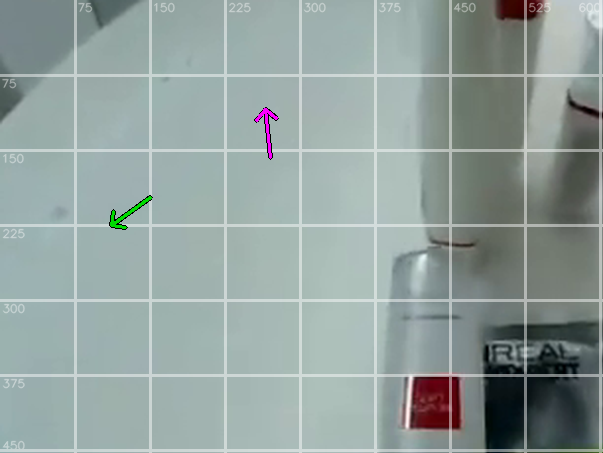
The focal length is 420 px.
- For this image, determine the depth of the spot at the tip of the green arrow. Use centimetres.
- 31.6 cm
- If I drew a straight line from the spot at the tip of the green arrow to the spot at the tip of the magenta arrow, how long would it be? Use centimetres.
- 15.9 cm
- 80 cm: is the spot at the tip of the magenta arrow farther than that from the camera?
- No
